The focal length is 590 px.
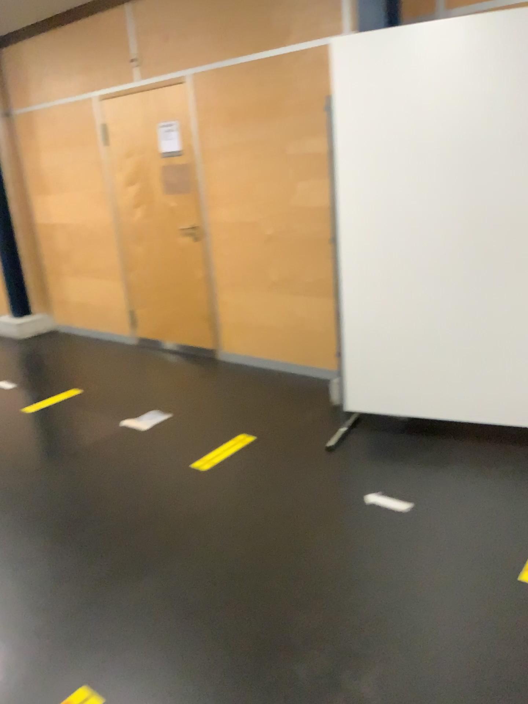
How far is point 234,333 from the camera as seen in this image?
441 cm

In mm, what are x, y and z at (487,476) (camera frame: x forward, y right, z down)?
(2672, 1018, 598)

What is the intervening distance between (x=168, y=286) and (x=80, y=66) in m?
1.85

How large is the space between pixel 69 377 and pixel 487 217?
3179 millimetres

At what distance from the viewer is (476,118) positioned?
8.23ft

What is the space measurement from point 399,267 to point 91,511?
1823mm

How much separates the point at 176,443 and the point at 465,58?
2319 millimetres

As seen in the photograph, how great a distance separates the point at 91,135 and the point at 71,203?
0.64 meters

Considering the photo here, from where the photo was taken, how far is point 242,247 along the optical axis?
13.7ft

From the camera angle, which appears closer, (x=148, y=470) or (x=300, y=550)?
(x=300, y=550)

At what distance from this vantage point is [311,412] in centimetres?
349

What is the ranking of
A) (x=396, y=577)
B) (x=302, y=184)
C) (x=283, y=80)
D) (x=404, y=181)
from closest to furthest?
1. (x=396, y=577)
2. (x=404, y=181)
3. (x=283, y=80)
4. (x=302, y=184)

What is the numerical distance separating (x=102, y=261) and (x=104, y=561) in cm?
312

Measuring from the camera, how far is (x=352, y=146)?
8.81ft

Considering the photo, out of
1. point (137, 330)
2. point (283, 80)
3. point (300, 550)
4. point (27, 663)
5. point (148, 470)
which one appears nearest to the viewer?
point (27, 663)

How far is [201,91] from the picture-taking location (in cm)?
405

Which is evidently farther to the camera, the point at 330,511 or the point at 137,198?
the point at 137,198

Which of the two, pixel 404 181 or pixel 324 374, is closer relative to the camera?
pixel 404 181

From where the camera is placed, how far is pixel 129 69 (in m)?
4.37

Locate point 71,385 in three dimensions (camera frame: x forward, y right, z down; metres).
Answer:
(4.27, -1.39, 0.30)

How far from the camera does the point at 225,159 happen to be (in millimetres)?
4035

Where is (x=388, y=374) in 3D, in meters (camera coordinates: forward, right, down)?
(2.99, 0.64, 0.15)

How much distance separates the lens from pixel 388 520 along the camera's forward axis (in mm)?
2414
